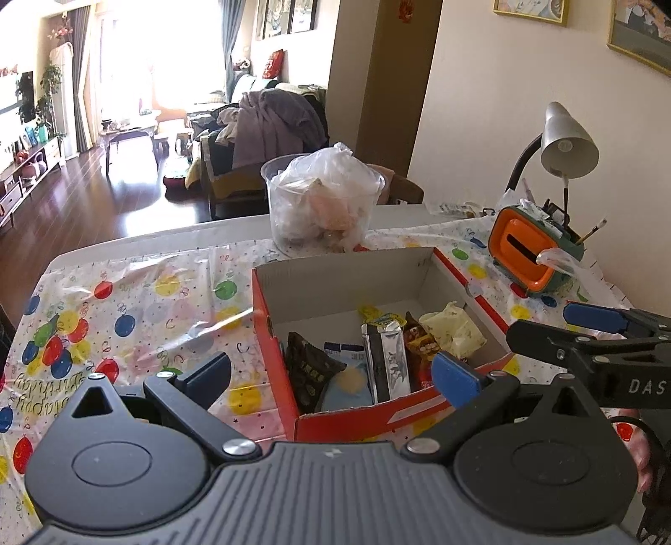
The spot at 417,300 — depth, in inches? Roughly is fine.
21 in.
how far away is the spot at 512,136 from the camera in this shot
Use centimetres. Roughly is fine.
84 cm.
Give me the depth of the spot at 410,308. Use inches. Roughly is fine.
20 in.
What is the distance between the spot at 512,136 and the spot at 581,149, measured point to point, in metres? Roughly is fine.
0.43 m.
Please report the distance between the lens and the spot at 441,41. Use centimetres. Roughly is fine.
96 cm.
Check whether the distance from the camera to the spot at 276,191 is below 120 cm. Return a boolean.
True
